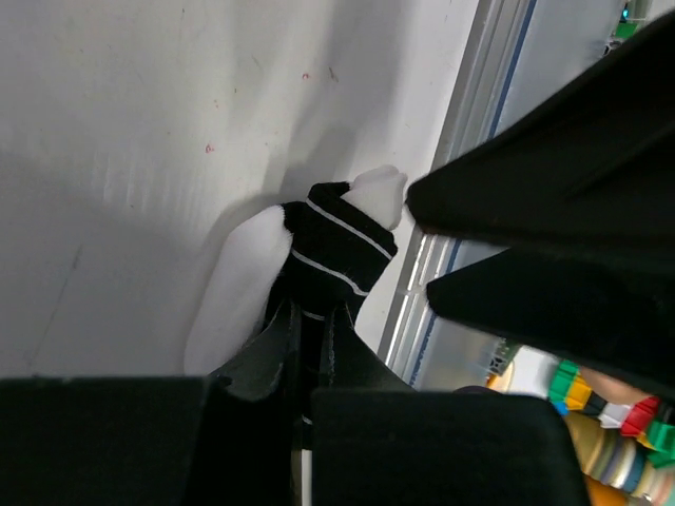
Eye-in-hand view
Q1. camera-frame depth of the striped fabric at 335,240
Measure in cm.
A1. I'd estimate 13.4 centimeters.

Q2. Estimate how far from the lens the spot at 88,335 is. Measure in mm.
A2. Roughly 101 millimeters from the viewpoint.

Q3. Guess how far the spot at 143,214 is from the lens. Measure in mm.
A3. Roughly 103 millimeters from the viewpoint.

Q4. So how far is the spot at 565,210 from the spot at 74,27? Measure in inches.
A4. Around 4.1 inches, point to point.

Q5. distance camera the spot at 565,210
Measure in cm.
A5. Depth: 8.8 centimeters.

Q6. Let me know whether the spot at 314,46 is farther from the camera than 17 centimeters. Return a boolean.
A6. False

